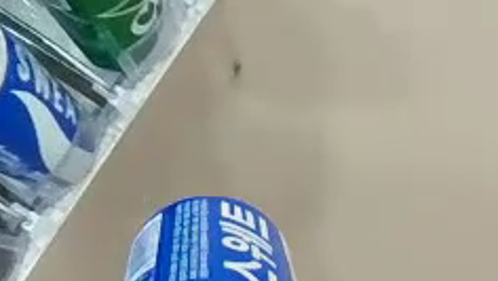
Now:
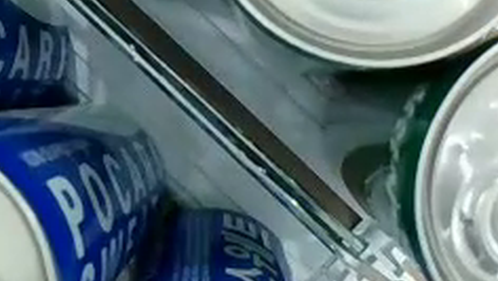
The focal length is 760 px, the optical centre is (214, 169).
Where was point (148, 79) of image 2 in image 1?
out of view
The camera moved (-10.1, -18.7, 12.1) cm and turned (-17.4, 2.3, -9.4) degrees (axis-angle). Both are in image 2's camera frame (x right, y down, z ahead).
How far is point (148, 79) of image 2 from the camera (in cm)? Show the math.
Match in image 1: out of view, so can't triangulate
Depth ≈ 24.4 cm
